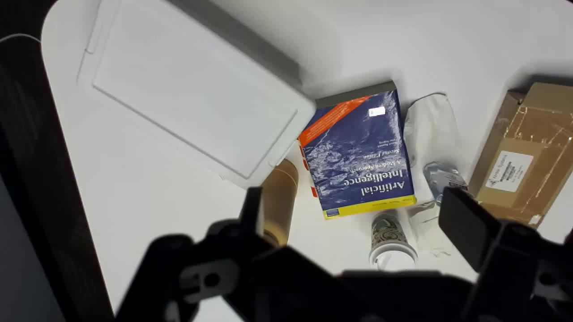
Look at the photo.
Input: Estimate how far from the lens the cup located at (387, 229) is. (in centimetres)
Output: Depth: 66.2 centimetres.
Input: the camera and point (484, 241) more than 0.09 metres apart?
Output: yes
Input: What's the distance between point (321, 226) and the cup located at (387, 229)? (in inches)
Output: ~6.1 inches
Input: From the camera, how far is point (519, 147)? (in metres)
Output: 0.562 metres, roughly.
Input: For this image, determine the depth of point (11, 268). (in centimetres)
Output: Approximately 168.6 centimetres.
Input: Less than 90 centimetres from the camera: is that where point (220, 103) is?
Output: yes
